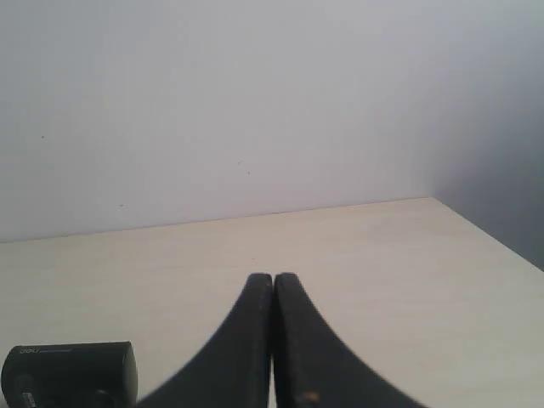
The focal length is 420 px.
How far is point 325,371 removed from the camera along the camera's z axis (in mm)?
71

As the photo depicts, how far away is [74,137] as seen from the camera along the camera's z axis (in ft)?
1.834

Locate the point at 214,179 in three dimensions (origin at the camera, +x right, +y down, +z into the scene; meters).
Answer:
(-0.084, -0.011, 0.623)

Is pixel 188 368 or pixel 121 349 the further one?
pixel 121 349

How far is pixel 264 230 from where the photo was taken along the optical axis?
62.6cm

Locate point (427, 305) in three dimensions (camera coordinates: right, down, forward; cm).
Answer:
(16.9, 12.8, 45.5)

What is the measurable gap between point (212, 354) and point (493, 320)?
17.24 inches

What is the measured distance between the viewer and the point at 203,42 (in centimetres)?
53.1

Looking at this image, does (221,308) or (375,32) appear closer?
(221,308)

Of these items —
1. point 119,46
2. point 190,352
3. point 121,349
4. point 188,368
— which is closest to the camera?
point 188,368

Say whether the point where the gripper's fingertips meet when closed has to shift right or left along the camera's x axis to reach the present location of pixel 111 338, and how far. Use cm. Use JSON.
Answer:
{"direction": "left", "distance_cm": 16.1}

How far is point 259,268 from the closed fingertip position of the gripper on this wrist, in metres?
0.422

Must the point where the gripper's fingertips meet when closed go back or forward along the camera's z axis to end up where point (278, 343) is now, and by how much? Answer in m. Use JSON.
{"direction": "back", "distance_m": 0.023}

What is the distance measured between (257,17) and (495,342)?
445mm

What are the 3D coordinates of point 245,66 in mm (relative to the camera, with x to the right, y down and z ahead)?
(-34, -159, 553)

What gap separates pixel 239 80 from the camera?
560 millimetres

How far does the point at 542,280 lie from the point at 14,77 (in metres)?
0.670

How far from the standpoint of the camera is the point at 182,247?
1.942ft

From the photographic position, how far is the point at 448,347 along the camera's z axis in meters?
0.398

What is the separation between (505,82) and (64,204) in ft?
2.189

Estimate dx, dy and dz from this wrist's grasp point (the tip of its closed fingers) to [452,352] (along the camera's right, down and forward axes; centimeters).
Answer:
(16.9, 12.1, 27.2)

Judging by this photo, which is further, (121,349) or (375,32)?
(375,32)

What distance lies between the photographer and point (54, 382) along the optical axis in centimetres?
30.9

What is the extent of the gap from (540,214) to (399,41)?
1.423ft

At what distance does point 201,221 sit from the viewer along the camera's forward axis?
0.653 meters

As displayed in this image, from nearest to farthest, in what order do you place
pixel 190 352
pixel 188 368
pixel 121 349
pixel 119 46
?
pixel 188 368 → pixel 121 349 → pixel 190 352 → pixel 119 46

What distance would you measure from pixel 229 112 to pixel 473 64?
355 mm
